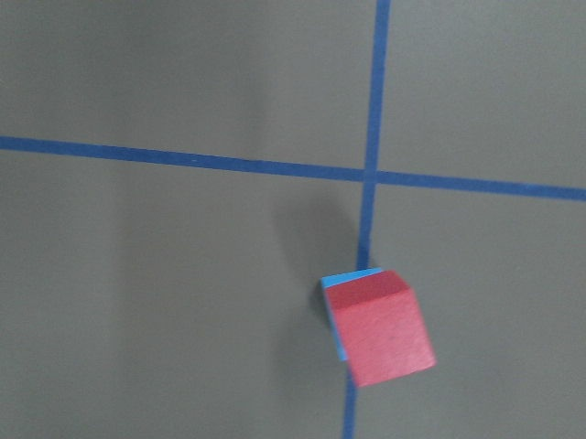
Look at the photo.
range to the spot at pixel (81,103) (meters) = 0.32
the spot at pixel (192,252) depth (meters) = 0.34
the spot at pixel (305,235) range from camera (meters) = 0.34
